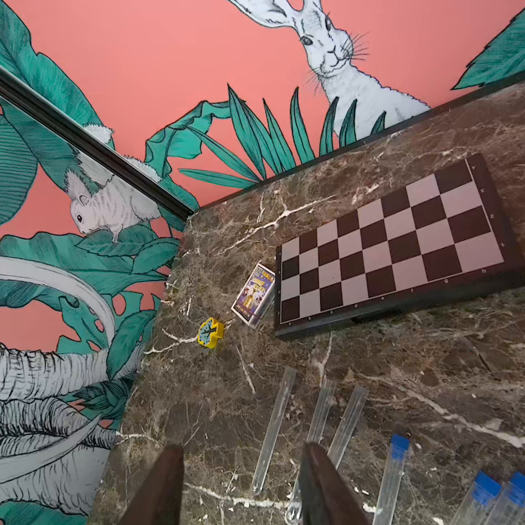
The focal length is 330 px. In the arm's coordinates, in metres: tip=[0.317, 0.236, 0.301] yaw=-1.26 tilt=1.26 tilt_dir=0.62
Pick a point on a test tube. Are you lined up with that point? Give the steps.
Test tube: at (287, 385)
Going straight down, the gripper lands at: (494, 514)
Offset right in the picture ≈ -0.182 m
Offset up in the picture ≈ 0.137 m
Picture right, in the arm's axes = (cos(yaw), sin(yaw)) = (cos(-1.26), sin(-1.26)) = (0.306, -0.952)
Picture up, in the arm's axes = (-sin(yaw), cos(yaw)) = (0.952, 0.306)
Move = offset right × picture right + offset up × picture up = -0.182 × (0.306, -0.952) + 0.137 × (0.952, 0.306) = (0.075, 0.215) m
Goal = tip + move = (0.317, 0.236) + (0.075, 0.215) = (0.392, 0.451) m
Distance to move = √(0.075² + 0.215²) = 0.228 m
Lined up (within 0.02 m)? 0.228 ≥ 0.02, so no
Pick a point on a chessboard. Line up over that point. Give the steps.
Chessboard: at (422, 249)
Going straight down, the gripper lands at: (494, 514)
Offset right in the picture ≈ 0.030 m (measured parallel to the ground, though from here the point appears left of the landing spot)
Offset up in the picture ≈ 0.217 m
Picture right, in the arm's axes = (cos(yaw), sin(yaw)) = (cos(-1.26), sin(-1.26)) = (0.306, -0.952)
Picture up, in the arm's axes = (-sin(yaw), cos(yaw)) = (0.952, 0.306)
Move = offset right × picture right + offset up × picture up = 0.030 × (0.306, -0.952) + 0.217 × (0.952, 0.306) = (0.216, 0.038) m
Goal = tip + move = (0.317, 0.236) + (0.216, 0.038) = (0.533, 0.274) m
Distance to move = √(0.216² + 0.038²) = 0.219 m
Lined up already (within 0.02 m)? 0.219 ≥ 0.02, so no
